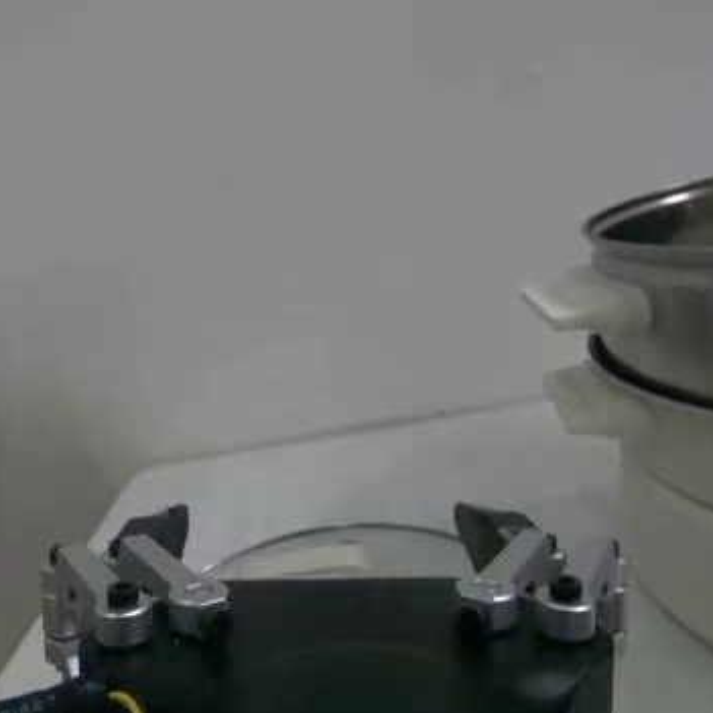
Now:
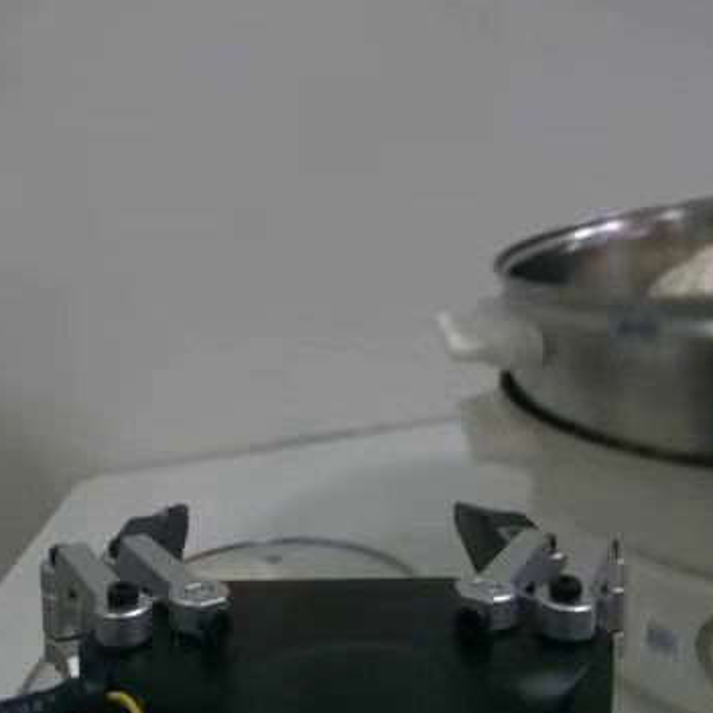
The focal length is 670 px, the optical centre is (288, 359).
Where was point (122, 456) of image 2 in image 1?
[179, 445]
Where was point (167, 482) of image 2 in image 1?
[230, 470]
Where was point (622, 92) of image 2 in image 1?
[694, 56]
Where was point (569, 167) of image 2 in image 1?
[637, 137]
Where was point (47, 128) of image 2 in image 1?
[101, 116]
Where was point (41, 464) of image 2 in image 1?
[99, 454]
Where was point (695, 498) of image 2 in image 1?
out of view
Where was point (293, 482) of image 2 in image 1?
[356, 468]
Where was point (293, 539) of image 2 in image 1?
[363, 524]
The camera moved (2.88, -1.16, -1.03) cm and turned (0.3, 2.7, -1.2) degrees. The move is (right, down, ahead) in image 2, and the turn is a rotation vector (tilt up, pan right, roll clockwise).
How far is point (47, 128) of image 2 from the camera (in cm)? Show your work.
Match in image 1: (101, 116)
Lens distortion: small
Without the rotation = (101, 116) rotated by (-0.3, -2.7, 1.2) degrees = (72, 112)
Parallax in x = 72 - 47 = 25 px
Pixels from centre = 72 - 288 = -216 px
Depth = (focal length * move right - pixels from centre * move ahead) / parallax = (670 * 2.88 - (-216) * (-1.03)) / 25 = (1929.6 - 222.48) / 25 = 1707.12 / 25 = 68.3 cm
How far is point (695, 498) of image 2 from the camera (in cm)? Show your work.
Match in image 1: out of view, so can't triangulate
Estimated depth: about 28.0 cm
